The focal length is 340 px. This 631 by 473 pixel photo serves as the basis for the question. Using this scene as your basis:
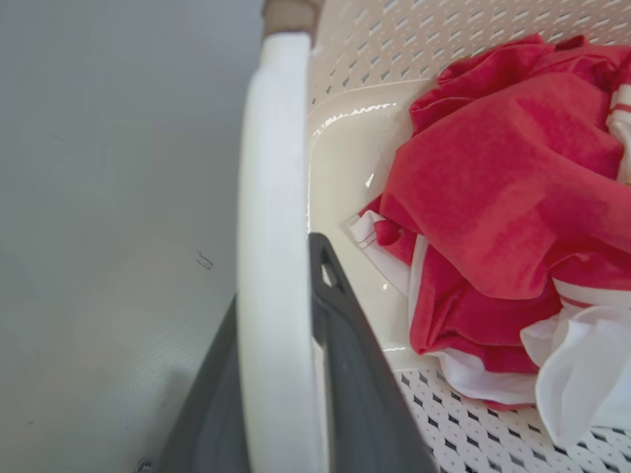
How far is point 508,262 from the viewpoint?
0.145m

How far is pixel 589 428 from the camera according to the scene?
0.474 ft

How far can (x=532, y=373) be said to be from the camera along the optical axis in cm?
17.4

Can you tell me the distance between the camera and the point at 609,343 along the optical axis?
0.444 ft

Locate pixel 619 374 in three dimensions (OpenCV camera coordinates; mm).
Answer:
(114, 52, 133)

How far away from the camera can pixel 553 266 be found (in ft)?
0.502

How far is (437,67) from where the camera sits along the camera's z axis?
16.3 centimetres

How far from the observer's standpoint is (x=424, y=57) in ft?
0.517

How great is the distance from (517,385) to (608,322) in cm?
5.3

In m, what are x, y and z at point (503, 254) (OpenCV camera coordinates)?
(0.076, 0.007, 0.144)

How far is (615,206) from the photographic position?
129 millimetres

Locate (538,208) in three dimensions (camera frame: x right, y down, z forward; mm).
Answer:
(88, -11, 140)

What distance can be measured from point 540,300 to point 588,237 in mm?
37

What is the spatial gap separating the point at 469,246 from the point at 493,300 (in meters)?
0.045

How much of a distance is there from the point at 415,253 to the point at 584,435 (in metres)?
0.100

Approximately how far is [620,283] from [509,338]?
0.051m

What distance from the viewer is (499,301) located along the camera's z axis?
17.0 cm

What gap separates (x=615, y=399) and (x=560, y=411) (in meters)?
0.020
